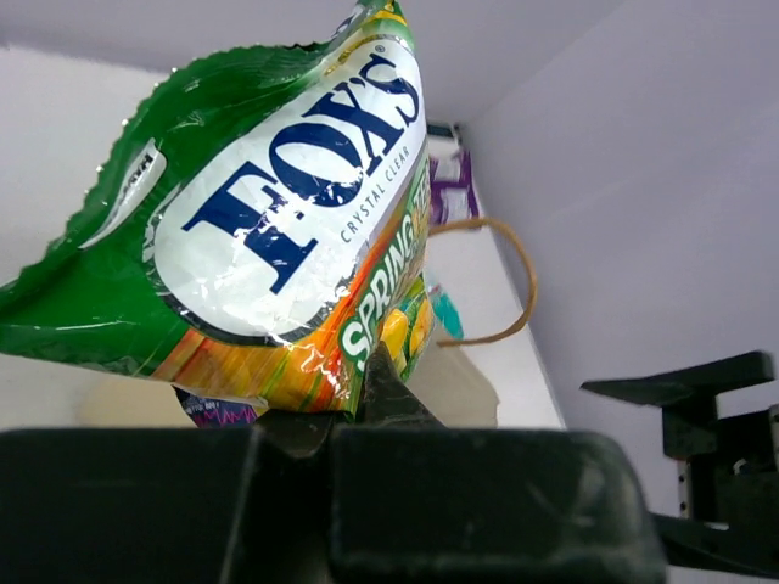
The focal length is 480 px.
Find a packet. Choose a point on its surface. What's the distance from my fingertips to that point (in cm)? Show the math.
Where the fingertips would meet: at (363, 350), depth ≈ 14.9 cm
Packet: at (239, 254), depth ≈ 8.9 cm
Forward = object depth - fingertip depth = 8.9 - 14.9 = -6.0 cm
Right of the fingertips ≈ -2.1 cm
Down from the fingertips ≈ -2.5 cm
Distance = √(forward² + right² + down²) = √((-6.0)² + (-2.1)² + (-2.5)²) = 6.8 cm
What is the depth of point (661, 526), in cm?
31.1
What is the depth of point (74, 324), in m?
0.081
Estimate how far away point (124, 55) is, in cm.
54.3
